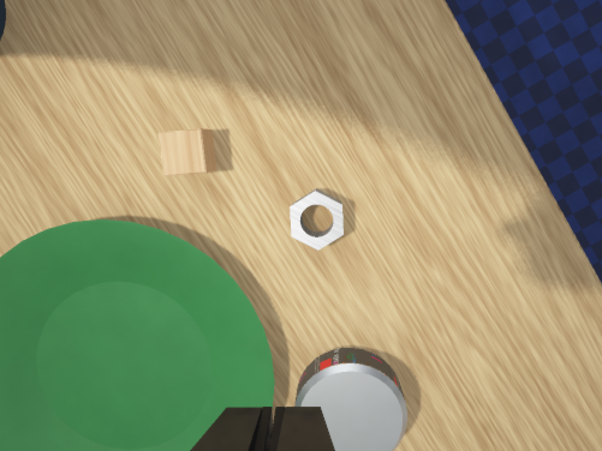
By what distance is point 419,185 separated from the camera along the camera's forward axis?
0.344m

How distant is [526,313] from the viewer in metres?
0.356

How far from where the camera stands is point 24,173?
1.193 ft

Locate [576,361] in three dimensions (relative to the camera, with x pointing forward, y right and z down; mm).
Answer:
(360, 219, 108)

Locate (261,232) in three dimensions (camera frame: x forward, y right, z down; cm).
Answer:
(35.9, -3.1, 0.5)

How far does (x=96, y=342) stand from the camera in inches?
14.98

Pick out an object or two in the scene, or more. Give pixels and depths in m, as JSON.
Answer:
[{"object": "can", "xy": [356, 404], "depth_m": 0.341}, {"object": "plate", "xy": [105, 355], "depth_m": 0.382}, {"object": "cube", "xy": [188, 151], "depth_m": 0.320}, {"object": "nut", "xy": [309, 234], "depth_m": 0.339}]

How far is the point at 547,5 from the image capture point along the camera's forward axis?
3.434 ft

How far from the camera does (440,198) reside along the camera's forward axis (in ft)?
1.129

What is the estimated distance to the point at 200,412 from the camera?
1.264 ft

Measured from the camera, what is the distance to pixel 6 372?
383mm
